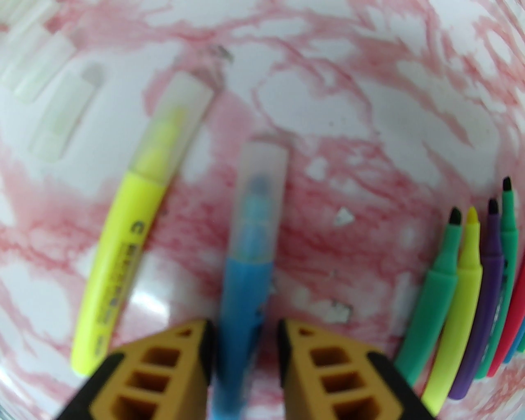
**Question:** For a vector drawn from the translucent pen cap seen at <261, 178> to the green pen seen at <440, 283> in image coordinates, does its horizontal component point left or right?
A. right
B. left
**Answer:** A

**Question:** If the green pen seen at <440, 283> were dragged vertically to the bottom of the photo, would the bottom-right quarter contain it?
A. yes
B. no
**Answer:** A

